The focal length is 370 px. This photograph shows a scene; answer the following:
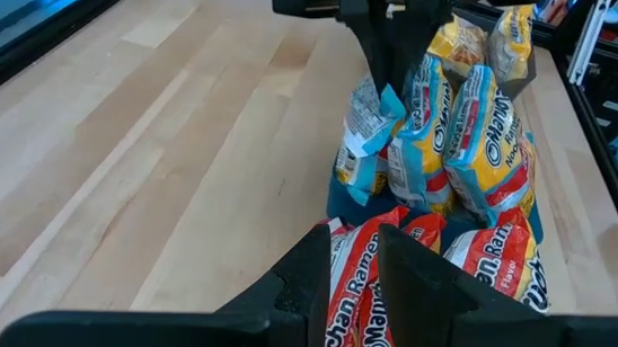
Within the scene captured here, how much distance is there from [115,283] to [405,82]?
0.872 ft

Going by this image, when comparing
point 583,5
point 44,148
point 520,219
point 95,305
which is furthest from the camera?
point 583,5

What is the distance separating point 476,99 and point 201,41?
374 millimetres

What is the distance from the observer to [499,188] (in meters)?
0.268

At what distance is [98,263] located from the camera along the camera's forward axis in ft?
0.945

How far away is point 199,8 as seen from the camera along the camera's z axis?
556 mm

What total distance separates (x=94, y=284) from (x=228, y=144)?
0.179 m

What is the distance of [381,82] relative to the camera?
0.272m

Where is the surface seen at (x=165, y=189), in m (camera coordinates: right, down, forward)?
(-0.133, 0.015, 0.341)

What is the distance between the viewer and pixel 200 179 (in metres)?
0.355

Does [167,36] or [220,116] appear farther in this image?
[167,36]

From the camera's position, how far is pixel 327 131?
0.432 meters

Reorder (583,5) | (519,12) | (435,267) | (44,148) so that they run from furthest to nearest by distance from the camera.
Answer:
(583,5), (519,12), (44,148), (435,267)

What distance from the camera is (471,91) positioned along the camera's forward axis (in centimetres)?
29.4

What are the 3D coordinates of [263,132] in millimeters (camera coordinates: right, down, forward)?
(-51, -46, 411)

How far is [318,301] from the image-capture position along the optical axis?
7.0 centimetres

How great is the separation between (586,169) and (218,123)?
482mm

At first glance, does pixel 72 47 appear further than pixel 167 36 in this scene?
No

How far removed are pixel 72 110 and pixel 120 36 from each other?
0.147 meters

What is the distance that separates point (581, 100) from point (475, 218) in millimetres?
455

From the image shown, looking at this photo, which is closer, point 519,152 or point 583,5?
point 519,152

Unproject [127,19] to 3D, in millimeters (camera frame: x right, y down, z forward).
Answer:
(-248, -211, 503)

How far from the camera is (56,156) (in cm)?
34.4
